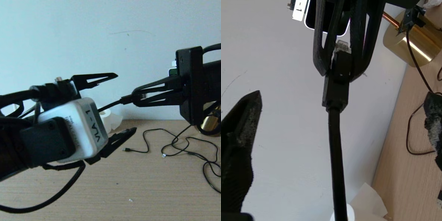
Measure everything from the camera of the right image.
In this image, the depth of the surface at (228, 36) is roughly 0.494 m.
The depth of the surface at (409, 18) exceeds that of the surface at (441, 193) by 0.135 m.
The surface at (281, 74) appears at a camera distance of 0.536 m.
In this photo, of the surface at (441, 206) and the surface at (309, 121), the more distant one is the surface at (309, 121).
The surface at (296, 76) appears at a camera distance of 0.552 m.
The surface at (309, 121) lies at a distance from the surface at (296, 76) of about 0.107 m.
